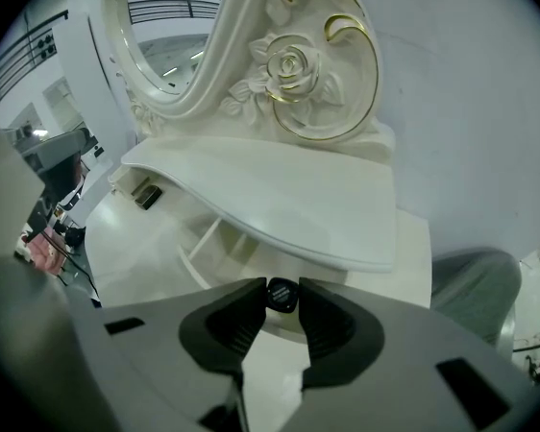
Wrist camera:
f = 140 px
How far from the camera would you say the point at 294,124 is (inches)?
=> 6.1in.
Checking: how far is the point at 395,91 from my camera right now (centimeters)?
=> 8.8cm.
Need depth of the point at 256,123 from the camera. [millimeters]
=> 188mm.
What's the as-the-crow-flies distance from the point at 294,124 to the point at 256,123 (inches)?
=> 2.5in.
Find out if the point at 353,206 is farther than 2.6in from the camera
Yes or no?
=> Yes.
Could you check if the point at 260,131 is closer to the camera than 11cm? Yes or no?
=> No.
